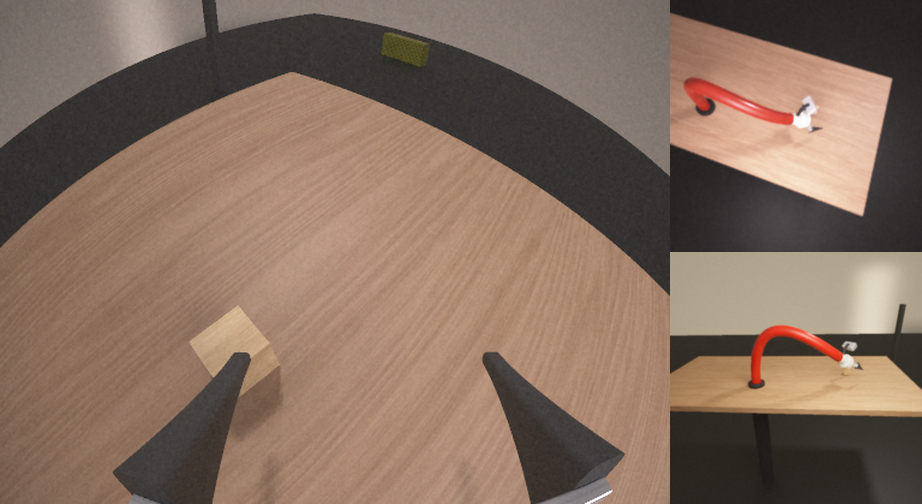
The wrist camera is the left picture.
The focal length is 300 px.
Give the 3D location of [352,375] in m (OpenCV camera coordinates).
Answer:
(0.010, 0.072, 0.168)

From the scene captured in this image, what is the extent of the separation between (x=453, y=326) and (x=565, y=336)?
10.0 cm

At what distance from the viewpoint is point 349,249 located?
0.224 m

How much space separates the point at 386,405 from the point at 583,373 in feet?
0.522

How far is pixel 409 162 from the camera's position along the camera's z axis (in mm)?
295

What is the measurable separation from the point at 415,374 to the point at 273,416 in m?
0.087

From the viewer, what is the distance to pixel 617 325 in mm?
185

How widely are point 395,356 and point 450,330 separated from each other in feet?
0.141

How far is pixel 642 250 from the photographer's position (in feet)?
4.103

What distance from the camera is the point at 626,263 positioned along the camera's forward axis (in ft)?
0.755

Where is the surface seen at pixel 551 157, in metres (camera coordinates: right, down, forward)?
(1.563, -0.701, 1.744)

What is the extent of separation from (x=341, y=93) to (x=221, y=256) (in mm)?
305

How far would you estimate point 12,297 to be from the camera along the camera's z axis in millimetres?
176

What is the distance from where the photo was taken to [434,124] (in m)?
1.805

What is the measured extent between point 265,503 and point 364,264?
168 millimetres

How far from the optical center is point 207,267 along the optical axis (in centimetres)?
21.0

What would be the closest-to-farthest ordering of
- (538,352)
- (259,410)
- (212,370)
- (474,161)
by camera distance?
(212,370) → (259,410) → (538,352) → (474,161)

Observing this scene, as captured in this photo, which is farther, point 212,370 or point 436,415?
point 436,415

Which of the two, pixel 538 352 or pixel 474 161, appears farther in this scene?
pixel 474 161

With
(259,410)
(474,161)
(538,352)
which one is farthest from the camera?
(474,161)

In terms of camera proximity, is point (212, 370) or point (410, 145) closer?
point (212, 370)

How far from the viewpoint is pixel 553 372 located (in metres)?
0.165

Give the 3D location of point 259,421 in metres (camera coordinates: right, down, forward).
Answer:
(-0.043, 0.094, 0.149)
